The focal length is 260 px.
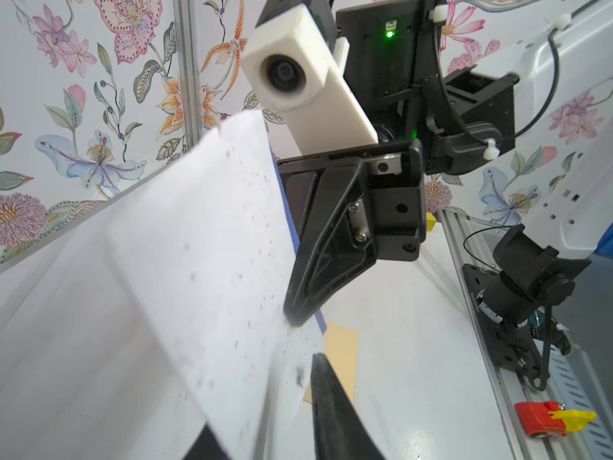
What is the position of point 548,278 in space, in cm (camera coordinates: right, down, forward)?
(31.8, 6.0, 37.3)

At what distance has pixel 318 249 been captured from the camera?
11.9 centimetres

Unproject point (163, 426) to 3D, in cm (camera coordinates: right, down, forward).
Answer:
(-15.0, 19.1, 26.0)

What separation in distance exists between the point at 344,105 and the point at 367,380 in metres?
0.32

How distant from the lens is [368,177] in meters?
0.15

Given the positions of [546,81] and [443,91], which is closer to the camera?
[443,91]

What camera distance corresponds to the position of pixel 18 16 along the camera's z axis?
0.32 meters

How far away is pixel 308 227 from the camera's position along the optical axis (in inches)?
4.90

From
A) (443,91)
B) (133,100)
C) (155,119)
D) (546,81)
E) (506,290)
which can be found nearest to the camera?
(443,91)

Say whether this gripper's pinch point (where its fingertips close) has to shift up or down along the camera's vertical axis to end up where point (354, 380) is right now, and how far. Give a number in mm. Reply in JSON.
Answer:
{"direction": "down", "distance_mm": 130}

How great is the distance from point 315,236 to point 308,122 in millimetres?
62

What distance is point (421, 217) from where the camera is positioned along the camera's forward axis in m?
0.15

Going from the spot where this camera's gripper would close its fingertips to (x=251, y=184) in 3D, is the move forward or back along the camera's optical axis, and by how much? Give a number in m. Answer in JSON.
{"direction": "back", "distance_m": 0.018}

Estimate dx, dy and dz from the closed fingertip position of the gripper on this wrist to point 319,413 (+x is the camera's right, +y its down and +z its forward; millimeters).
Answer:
(12, 0, -21)

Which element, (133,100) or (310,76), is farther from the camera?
(133,100)

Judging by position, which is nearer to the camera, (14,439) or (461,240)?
(14,439)

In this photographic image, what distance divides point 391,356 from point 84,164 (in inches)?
25.17

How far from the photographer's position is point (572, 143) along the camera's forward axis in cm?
59.5

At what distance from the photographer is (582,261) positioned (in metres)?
0.34

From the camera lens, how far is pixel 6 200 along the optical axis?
366mm

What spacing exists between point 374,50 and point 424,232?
0.11 m

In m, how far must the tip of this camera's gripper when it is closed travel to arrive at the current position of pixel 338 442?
0.04

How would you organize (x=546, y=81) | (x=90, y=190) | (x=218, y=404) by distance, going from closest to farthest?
(x=218, y=404)
(x=546, y=81)
(x=90, y=190)

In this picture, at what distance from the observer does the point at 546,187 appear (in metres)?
0.65

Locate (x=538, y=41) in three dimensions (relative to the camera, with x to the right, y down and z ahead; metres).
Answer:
(0.183, -0.141, 0.218)

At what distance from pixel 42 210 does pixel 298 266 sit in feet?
1.84

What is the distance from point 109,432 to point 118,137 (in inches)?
20.89
